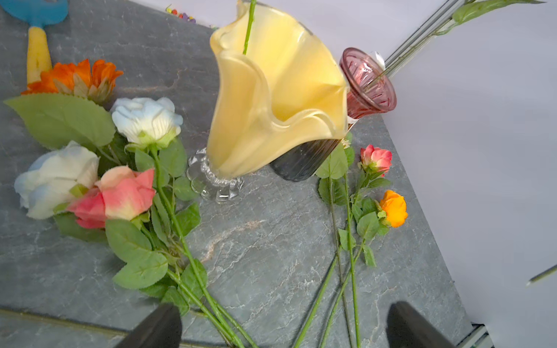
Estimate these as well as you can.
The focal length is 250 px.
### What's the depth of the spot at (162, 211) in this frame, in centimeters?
approx. 28.1 cm

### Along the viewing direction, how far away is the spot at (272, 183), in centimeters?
approx. 45.0 cm

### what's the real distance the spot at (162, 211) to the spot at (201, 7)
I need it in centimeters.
approx. 44.8 cm

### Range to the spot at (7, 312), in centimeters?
approx. 22.7 cm

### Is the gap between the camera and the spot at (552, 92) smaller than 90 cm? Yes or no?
yes

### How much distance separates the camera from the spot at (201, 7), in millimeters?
approx. 529 mm

